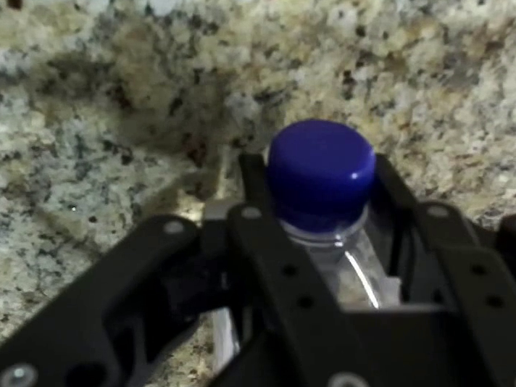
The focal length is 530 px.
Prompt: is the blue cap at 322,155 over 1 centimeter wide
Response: Yes

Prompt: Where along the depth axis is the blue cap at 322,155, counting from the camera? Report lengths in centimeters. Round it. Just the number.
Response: 15

